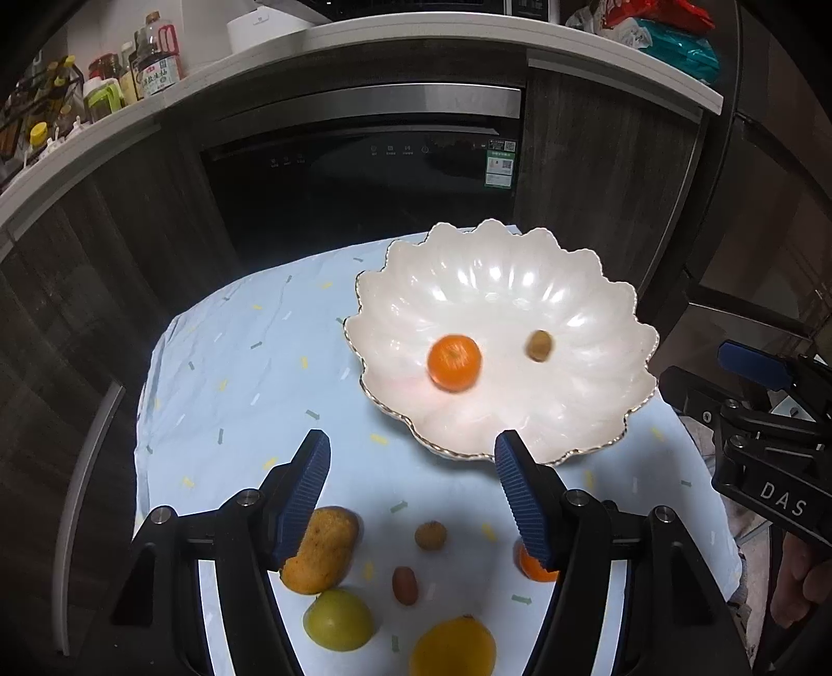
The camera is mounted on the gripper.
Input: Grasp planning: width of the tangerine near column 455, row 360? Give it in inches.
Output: 1.8
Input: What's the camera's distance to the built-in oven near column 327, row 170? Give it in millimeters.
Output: 471
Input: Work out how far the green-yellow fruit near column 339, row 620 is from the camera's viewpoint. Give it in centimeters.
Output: 14.2
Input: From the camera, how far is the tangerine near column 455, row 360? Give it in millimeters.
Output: 265
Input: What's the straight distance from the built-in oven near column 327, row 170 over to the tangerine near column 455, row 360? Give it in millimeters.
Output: 421
